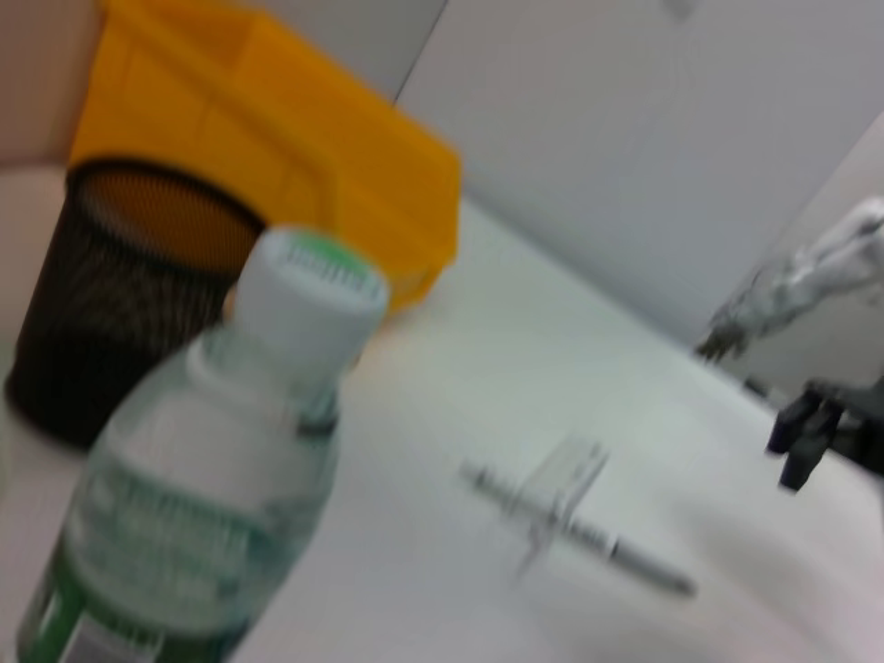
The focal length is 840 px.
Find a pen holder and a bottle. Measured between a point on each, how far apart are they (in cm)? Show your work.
Pen holder: pixel (188, 242), depth: about 37.6 cm
Bottle: pixel (200, 496), depth: about 19.4 cm
Gap in the image plane: about 9.6 cm
Depth gap = 37.6 - 19.4 = 18.2 cm
Straight-line distance = sqrt(gap in the image plane^2 + depth gap^2) = sqrt(9.6^2 + 18.2^2) = 20.6 cm
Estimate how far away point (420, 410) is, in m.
0.489
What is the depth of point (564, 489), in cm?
49.4
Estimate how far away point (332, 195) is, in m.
0.426
